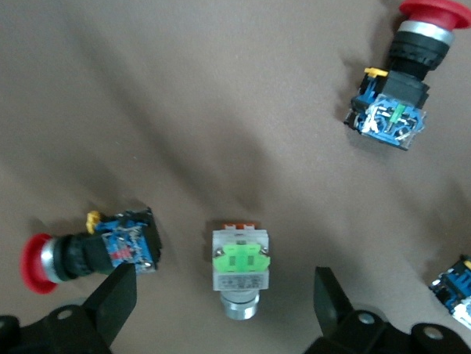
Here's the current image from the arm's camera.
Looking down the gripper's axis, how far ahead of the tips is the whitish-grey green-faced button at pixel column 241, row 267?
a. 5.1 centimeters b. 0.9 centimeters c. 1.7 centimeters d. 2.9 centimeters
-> d.
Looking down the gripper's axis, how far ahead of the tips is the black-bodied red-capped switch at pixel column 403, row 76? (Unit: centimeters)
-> 0.7 centimeters
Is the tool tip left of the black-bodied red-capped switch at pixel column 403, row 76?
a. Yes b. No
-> a.
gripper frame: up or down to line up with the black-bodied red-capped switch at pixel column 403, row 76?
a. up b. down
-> a.
